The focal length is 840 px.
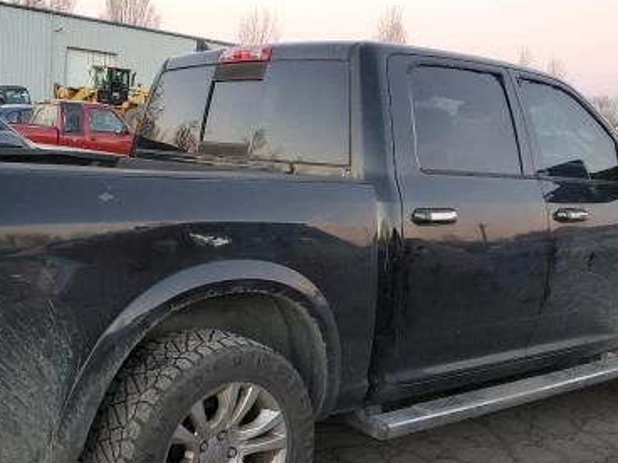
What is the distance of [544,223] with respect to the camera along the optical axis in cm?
400

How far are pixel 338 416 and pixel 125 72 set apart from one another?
34.0 meters

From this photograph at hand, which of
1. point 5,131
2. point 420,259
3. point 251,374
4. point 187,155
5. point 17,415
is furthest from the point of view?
point 5,131

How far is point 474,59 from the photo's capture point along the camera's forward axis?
13.1 ft

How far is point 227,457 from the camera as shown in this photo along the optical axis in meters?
2.85

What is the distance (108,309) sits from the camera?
250cm

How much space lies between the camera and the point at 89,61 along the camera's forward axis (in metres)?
43.1

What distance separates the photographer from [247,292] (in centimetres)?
290

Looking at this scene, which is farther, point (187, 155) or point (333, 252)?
point (187, 155)

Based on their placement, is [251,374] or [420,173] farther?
[420,173]

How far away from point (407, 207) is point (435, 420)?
0.87 meters

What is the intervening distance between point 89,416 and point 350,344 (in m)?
1.12

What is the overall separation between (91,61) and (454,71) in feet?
137

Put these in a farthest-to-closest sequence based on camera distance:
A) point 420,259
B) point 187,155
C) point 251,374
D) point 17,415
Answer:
point 187,155, point 420,259, point 251,374, point 17,415

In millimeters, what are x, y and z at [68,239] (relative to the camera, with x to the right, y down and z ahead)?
(-700, 21, 2395)

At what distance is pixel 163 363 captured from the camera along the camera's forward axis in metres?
2.68

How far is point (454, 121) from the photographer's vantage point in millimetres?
3768

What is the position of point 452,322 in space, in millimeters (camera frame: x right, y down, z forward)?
(604, 389, 3613)

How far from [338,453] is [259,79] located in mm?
1843

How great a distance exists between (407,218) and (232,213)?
848 millimetres

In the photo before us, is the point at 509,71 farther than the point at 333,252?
Yes

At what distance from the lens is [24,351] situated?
92.3 inches

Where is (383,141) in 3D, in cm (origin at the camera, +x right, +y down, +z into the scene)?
(29, -35, 338)
